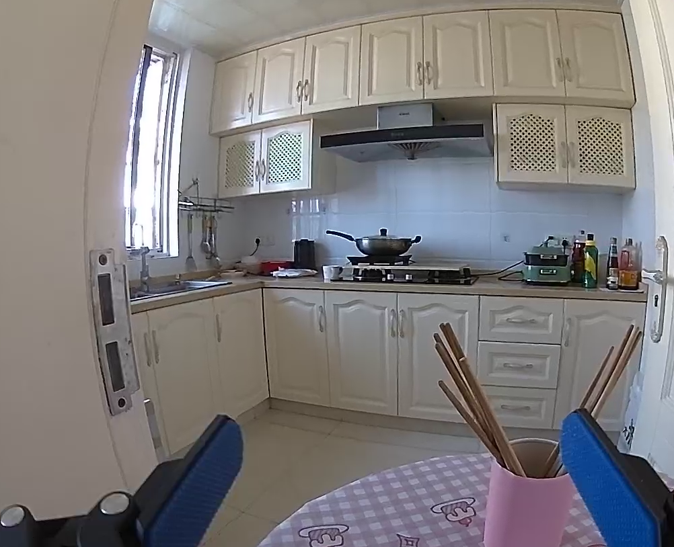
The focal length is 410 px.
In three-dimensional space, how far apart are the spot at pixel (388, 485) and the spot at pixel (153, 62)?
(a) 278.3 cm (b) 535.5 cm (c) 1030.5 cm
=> a
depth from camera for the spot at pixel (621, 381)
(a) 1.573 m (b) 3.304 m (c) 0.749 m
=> a
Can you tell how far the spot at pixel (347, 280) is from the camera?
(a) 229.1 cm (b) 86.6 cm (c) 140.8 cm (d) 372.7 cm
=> a
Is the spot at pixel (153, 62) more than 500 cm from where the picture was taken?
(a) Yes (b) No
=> b
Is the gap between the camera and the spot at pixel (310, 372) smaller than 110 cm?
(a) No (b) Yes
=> a
